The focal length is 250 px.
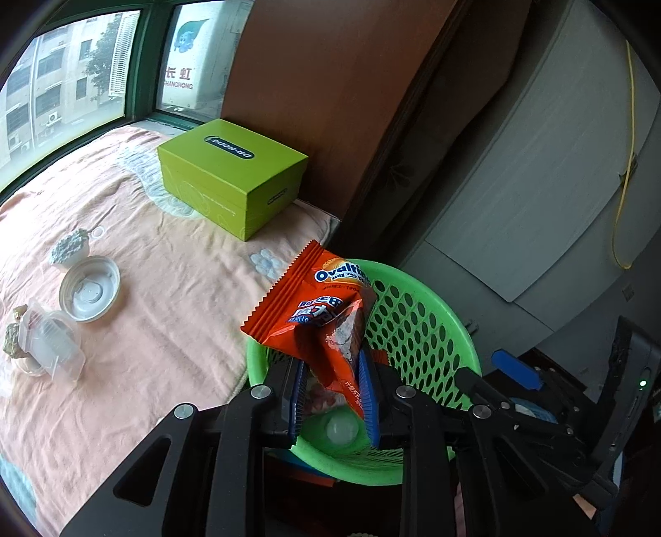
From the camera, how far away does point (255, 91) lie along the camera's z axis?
1.063ft

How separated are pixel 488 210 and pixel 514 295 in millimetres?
299

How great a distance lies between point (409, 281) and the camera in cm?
33.6

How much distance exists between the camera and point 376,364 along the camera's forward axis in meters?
0.10

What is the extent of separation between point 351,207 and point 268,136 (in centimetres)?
19.5

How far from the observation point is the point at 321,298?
4.48 inches

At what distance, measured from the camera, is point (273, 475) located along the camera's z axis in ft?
1.19

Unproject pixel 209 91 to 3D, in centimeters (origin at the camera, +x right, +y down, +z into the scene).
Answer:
(-44.5, -70.3, 66.3)

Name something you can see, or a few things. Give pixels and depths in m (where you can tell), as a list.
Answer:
- clear plastic tub (51,347)
- peach bedcover (136,330): 0.211 m
- lime-green box (231,177): 0.281 m
- white plastic lid (89,289)
- orange Ovaltine packet (307,305): 0.112 m

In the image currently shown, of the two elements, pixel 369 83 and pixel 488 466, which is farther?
pixel 369 83

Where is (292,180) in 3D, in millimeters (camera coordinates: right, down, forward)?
(-57, -152, 359)

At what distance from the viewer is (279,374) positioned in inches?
3.63

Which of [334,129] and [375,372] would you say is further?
[334,129]

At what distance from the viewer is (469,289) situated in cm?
69.6

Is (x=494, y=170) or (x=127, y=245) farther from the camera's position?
(x=494, y=170)

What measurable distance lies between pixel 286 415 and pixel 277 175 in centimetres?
30.6

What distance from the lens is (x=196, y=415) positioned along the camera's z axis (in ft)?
0.21

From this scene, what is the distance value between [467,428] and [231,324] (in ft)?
0.81
